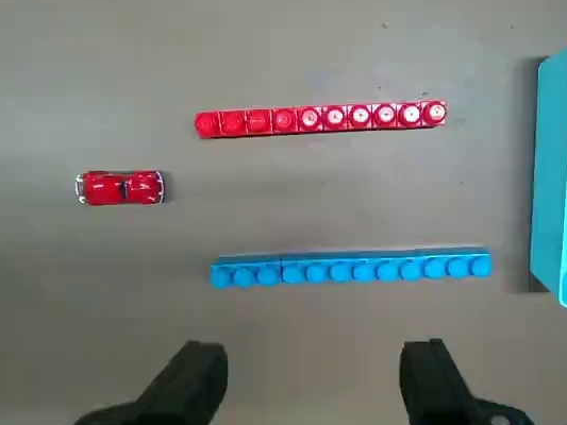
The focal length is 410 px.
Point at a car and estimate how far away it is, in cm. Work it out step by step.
Position in the image: (120, 188)
Endpoints: (120, 171), (121, 204)
Size in pixels = √((121 - 120)² + (204 - 171)²) = 33 px
Real size ≈ 4.3 cm
Depth = focal length · real size / size in pixels = 410 · 4.3 / 33 = 53.4 cm
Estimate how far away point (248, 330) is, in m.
0.61
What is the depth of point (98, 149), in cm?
55.7
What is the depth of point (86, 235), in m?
0.58
